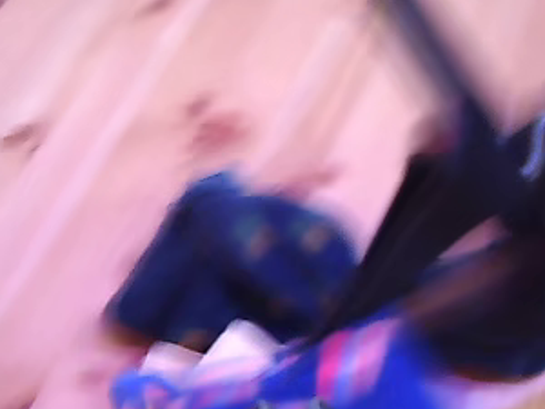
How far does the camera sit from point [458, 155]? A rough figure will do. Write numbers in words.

Twenty-one centimetres.

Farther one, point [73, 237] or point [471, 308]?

Point [73, 237].

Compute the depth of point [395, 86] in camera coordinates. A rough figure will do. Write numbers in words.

Sixty-two centimetres.

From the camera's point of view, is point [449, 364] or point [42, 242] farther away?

Point [42, 242].

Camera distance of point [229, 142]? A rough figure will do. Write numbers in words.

Fifty-eight centimetres.

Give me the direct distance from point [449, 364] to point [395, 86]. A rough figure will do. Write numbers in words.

Forty-one centimetres.

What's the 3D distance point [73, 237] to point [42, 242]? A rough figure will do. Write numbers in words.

Two centimetres.

